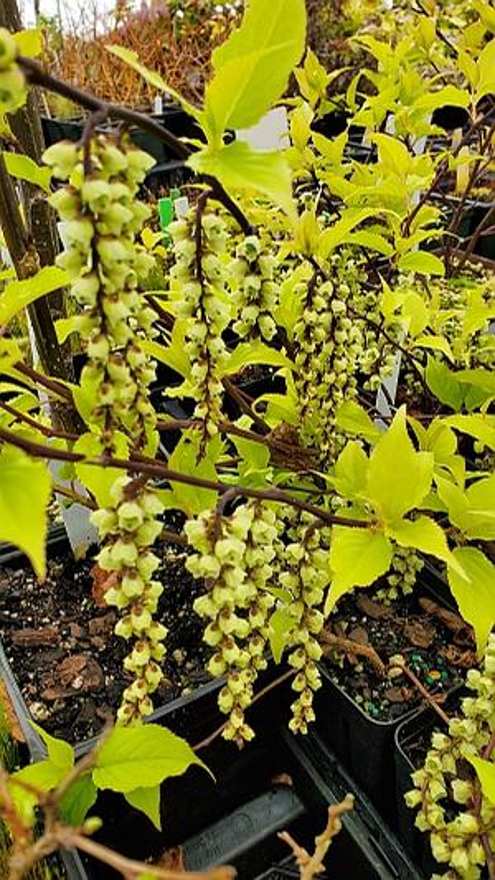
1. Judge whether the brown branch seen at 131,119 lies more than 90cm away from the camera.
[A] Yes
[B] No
B
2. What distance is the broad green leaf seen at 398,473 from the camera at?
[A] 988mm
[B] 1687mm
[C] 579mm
C
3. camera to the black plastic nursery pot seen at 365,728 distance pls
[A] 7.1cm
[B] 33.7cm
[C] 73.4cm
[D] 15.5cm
C
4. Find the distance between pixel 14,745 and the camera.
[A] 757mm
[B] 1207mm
A
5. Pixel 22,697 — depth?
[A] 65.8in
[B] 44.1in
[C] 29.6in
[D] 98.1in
C
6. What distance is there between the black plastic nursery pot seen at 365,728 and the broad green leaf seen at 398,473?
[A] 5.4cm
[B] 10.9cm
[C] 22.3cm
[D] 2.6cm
C
